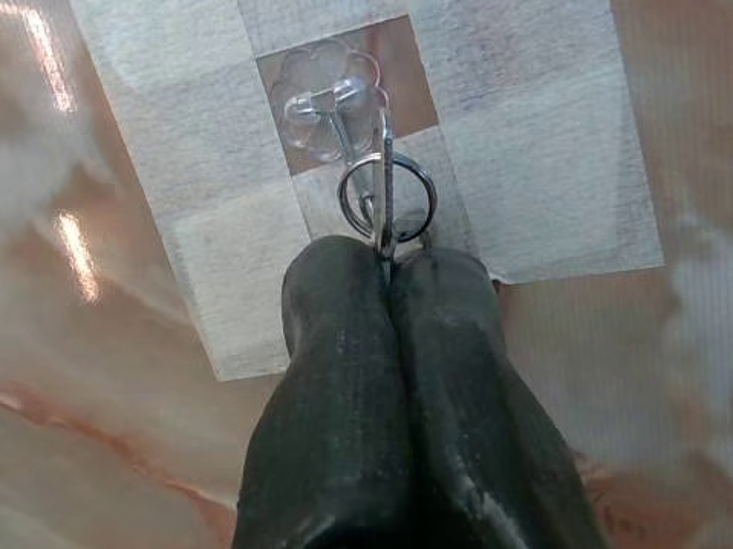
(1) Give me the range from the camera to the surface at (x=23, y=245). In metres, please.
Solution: 0.139 metres
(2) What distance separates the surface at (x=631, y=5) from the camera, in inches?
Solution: 4.1 inches
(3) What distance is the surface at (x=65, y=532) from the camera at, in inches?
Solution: 6.9 inches
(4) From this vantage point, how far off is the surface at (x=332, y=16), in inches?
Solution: 4.3 inches
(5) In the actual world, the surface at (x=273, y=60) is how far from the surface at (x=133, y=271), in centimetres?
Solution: 5.7 centimetres
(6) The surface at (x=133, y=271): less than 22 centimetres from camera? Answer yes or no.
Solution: yes
